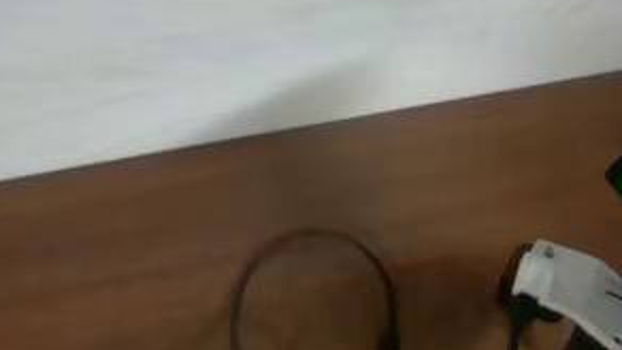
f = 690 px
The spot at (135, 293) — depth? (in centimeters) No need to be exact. About 53 centimeters.
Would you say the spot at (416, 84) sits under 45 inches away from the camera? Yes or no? Yes
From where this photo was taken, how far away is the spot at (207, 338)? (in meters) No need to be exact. 0.53 meters.
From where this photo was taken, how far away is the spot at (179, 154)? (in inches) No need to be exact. Somewhere near 24 inches.
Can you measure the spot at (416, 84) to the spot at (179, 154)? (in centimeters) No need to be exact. Best guess: 22 centimeters.
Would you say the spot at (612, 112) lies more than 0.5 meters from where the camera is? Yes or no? Yes
